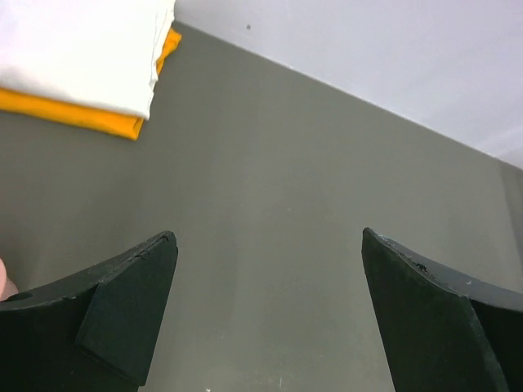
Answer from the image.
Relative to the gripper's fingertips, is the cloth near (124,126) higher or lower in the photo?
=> higher
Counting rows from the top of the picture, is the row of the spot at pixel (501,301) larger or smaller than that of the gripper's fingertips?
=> larger
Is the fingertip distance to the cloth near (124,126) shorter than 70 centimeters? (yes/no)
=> yes
